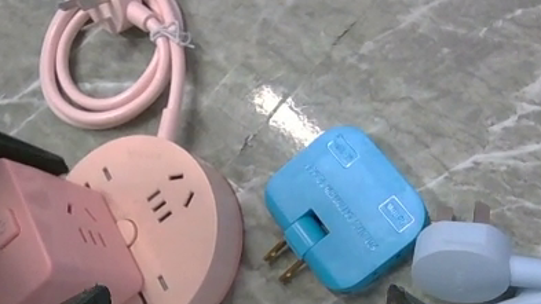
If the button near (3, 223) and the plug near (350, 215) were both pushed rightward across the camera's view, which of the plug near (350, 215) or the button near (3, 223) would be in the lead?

The plug

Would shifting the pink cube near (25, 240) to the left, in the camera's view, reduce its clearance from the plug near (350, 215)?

No

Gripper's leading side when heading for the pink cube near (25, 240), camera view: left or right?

Left

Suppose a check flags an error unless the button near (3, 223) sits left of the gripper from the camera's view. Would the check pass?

Yes

